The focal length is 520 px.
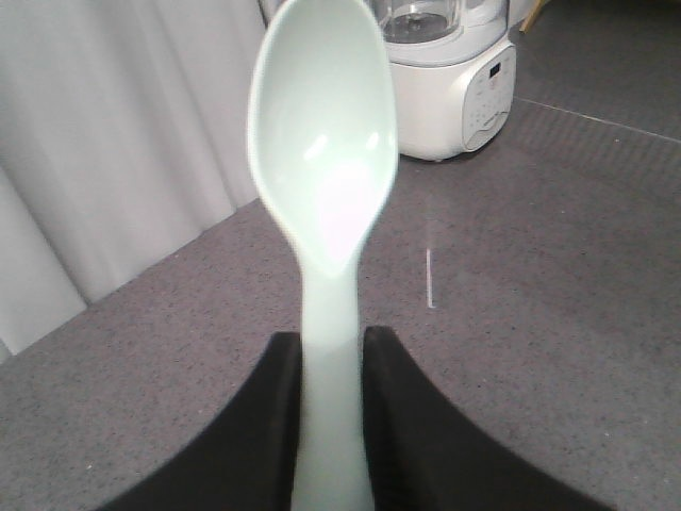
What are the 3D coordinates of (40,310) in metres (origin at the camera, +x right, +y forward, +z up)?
(-0.335, 0.621, -0.090)

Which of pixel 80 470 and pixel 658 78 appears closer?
pixel 80 470

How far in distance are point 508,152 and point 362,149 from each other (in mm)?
712

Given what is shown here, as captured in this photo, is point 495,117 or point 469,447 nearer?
point 469,447

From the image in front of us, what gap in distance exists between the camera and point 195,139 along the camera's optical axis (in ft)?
2.277

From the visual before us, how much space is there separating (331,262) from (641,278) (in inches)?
23.02

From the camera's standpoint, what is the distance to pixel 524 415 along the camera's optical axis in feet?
1.597

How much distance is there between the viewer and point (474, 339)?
1.817ft

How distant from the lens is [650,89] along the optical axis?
2.860ft

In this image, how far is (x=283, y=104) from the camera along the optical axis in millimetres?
135

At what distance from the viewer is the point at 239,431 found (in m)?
0.077

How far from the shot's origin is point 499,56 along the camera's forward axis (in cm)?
72.3

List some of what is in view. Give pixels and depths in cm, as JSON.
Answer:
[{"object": "spoon", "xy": [324, 160], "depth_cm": 14.1}]

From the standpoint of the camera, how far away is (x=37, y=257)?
58.8cm

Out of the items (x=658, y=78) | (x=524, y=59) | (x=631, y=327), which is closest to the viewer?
(x=631, y=327)

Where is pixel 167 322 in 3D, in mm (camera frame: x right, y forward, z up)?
(-191, 631, -106)

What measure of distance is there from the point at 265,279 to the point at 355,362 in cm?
56.1

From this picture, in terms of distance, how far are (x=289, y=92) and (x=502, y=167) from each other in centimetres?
68.8
